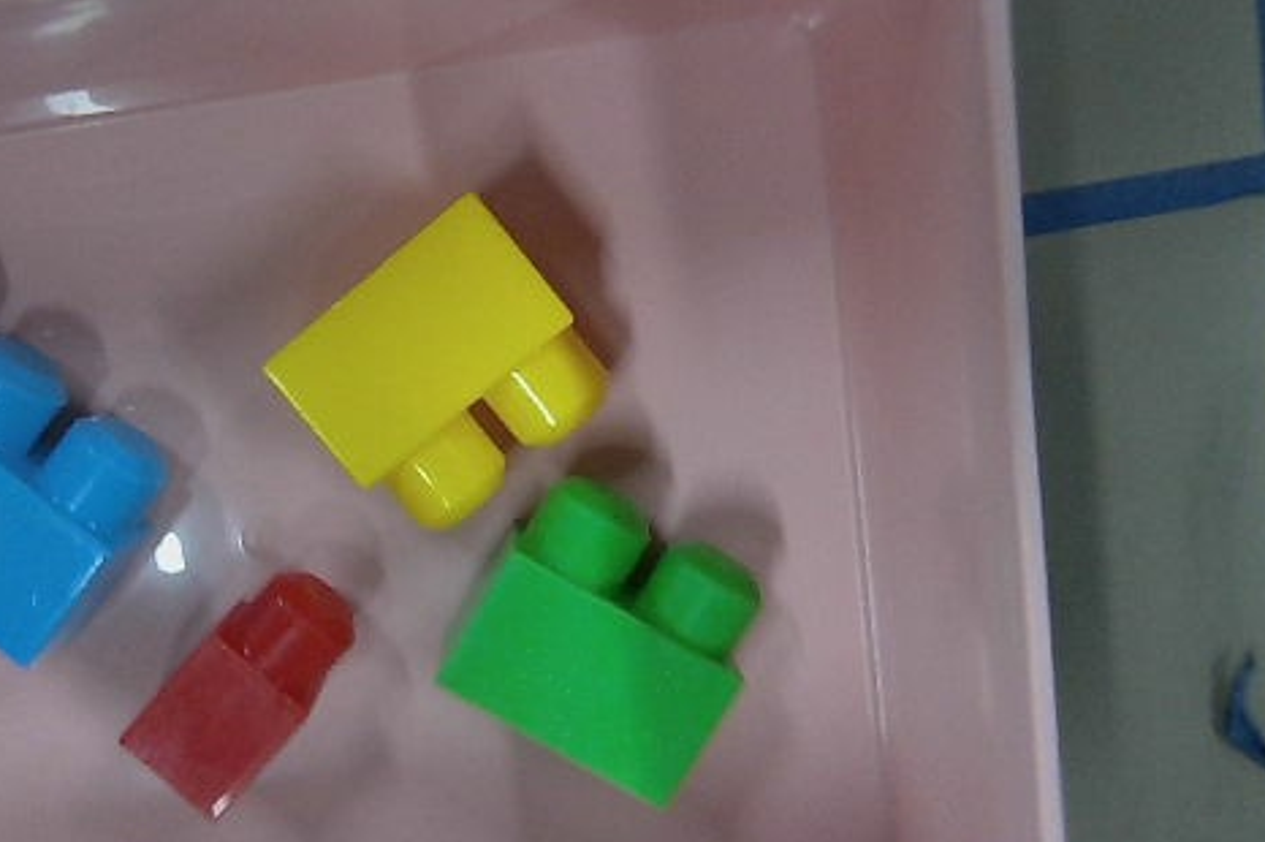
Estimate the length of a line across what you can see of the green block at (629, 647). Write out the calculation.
True size ≈ 6.1 cm
Endpoints: (495, 573), (728, 702)
Apparent size = √((728 - 495)² + (702 - 573)²) = 266 px
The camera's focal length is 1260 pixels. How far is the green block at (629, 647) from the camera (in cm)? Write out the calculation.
Depth = focal length · true size / apparent size = 1260 · 6.1 / 266 = 28.9 cm
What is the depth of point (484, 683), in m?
0.294
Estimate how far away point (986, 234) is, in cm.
21.3
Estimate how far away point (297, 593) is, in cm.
30.7
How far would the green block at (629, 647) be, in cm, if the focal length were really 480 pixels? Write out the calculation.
Depth = focal length · true size / apparent size = 480 · 6.1 / 266 = 11.0 cm
